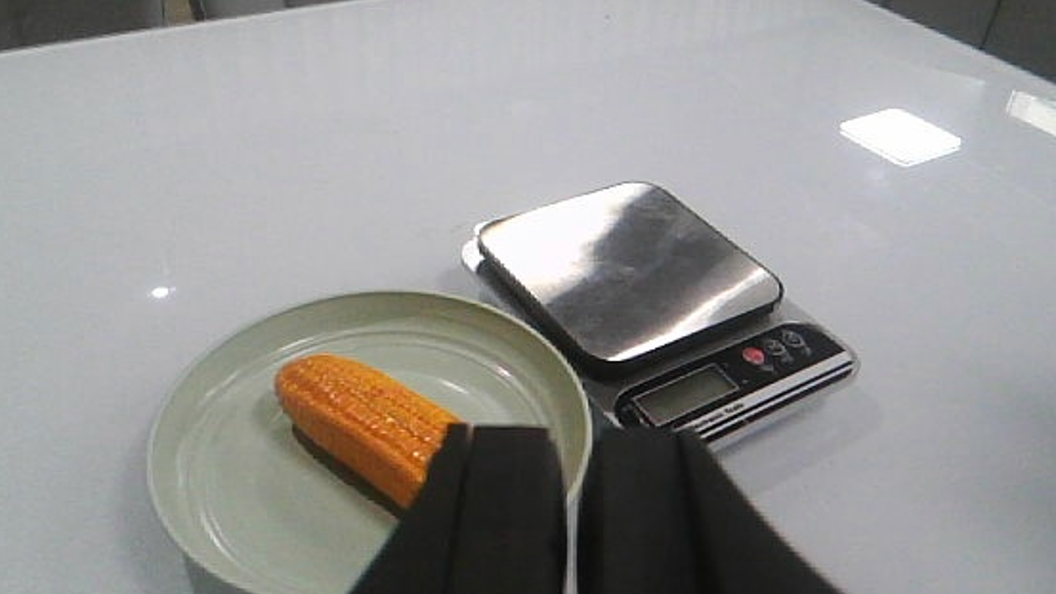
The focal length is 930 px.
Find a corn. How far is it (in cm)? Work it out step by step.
Position in the image: (350, 407)
Edge pixels: (333, 456), (383, 373)
Size in pixels = sqrt((383 - 333)^2 + (456 - 373)^2) = 97 px
Physical size: about 4.3 cm
Distance = focal length * physical size / size in pixels = 930 * 4.3 / 97 = 41.2 cm
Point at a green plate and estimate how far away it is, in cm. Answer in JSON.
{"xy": [249, 503], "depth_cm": 41.3}
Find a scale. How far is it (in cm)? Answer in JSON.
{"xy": [680, 335], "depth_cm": 48.5}
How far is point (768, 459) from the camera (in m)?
0.473
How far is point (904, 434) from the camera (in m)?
0.496
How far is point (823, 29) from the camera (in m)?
0.964
